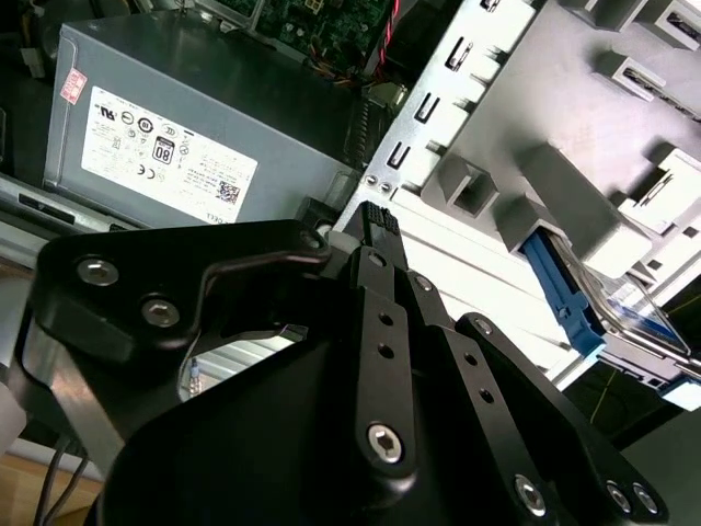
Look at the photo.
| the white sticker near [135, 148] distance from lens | 20 centimeters. |
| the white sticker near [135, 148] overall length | 8 centimeters. |
